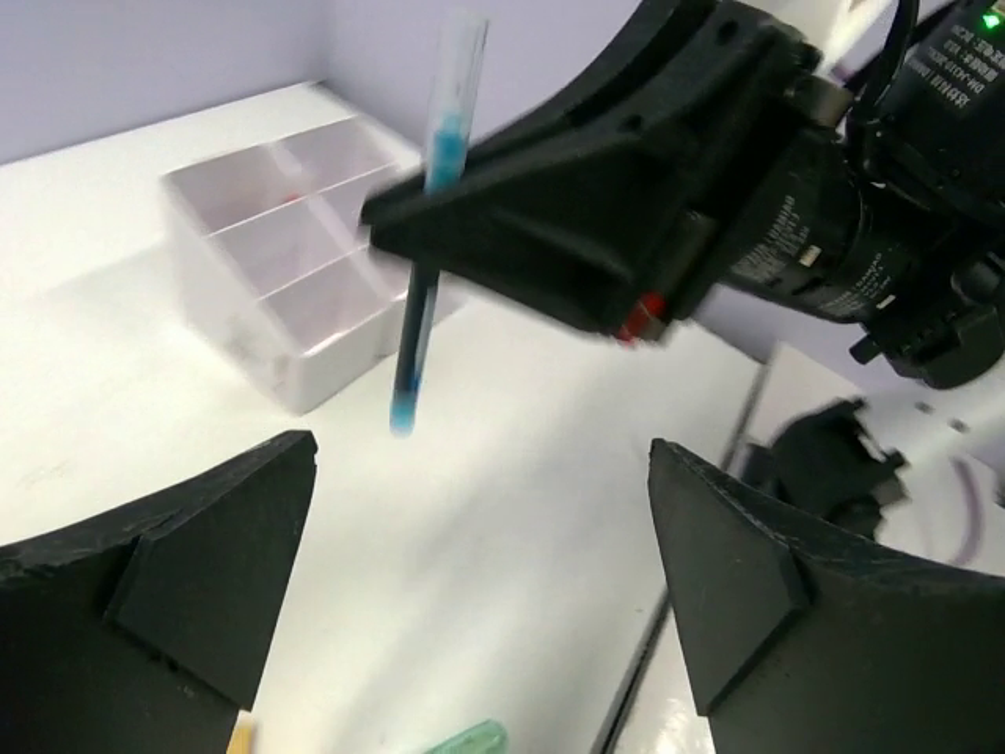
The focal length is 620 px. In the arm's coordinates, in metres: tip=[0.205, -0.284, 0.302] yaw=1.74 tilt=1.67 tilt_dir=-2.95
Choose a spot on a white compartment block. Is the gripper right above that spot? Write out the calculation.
White compartment block: at (305, 314)
Going straight down, the gripper lands: below the image
Error right in the image ~ -0.089 m
Error up in the image ~ 0.284 m
Image right, in the arm's axes = (cos(yaw), sin(yaw)) = (cos(1.74), sin(1.74)) = (-0.168, 0.986)
Image up, in the arm's axes = (-sin(yaw), cos(yaw)) = (-0.986, -0.168)
Move = error right * image right + error up * image up = -0.089 * (-0.168, 0.986) + 0.284 * (-0.986, -0.168) = (-0.265, -0.135) m
Goal = tip + move = (0.205, -0.284) + (-0.265, -0.135) = (-0.060, -0.419) m
Distance to move = sqrt((-0.265)**2 + (-0.135)**2) = 0.297 m
Lined up (within 0.02 m)? 0.297 >= 0.02, so no
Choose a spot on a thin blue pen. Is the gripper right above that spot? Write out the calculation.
Thin blue pen: at (462, 46)
Going straight down, the gripper lands: below the image
Error right in the image ~ -0.023 m
Error up in the image ~ 0.078 m
Image right, in the arm's axes = (cos(yaw), sin(yaw)) = (cos(1.74), sin(1.74)) = (-0.168, 0.986)
Image up, in the arm's axes = (-sin(yaw), cos(yaw)) = (-0.986, -0.168)
Move = error right * image right + error up * image up = -0.023 * (-0.168, 0.986) + 0.078 * (-0.986, -0.168) = (-0.073, -0.036) m
Goal = tip + move = (0.205, -0.284) + (-0.073, -0.036) = (0.132, -0.320) m
Distance to move = sqrt((-0.073)**2 + (-0.036)**2) = 0.081 m
Lined up (within 0.02 m)? 0.081 >= 0.02, so no
